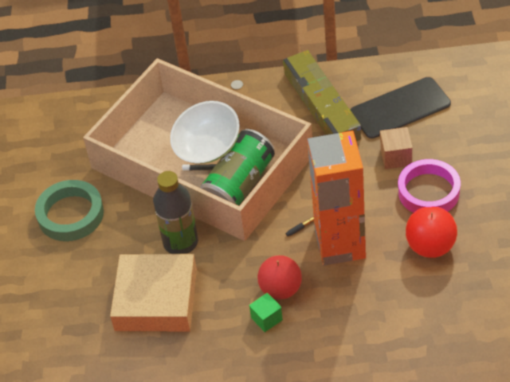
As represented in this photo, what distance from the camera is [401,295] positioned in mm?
1957

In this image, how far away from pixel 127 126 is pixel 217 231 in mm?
266

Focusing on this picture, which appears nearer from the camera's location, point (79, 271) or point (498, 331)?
point (498, 331)

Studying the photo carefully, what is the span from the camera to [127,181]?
2128 mm

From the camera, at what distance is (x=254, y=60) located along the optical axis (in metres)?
3.497

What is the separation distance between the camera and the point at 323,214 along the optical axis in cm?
190.8

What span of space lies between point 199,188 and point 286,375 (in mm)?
324

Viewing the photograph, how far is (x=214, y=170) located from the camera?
2.053 meters

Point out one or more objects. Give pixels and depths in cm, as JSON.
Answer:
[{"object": "phone", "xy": [401, 107], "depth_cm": 218.3}, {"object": "bottle", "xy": [174, 215], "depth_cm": 196.2}]

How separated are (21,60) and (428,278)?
74.19 inches

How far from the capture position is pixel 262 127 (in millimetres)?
2162

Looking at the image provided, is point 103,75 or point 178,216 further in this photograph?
point 103,75

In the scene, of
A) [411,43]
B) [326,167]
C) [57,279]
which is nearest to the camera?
[326,167]

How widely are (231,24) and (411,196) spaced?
1.645m

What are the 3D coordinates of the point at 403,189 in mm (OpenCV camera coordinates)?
(228, -2, 2052)

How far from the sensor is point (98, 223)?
2.084 meters

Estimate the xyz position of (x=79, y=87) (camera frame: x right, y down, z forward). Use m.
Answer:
(-0.459, -0.272, 3.489)

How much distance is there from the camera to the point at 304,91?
2.192 meters
